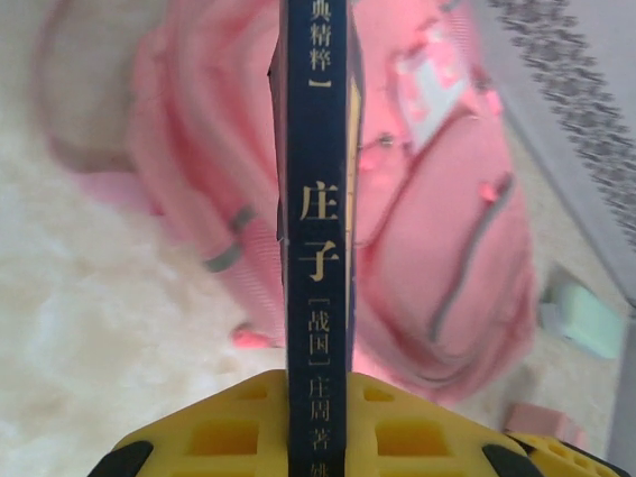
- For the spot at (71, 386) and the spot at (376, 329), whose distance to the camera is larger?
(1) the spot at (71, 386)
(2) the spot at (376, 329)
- 2
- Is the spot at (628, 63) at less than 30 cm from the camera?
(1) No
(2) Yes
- 1
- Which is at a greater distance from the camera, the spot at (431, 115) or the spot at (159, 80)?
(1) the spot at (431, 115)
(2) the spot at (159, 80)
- 1
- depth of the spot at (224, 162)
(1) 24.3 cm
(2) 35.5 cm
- 1
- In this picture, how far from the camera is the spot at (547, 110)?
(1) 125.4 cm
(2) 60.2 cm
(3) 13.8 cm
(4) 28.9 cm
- 2
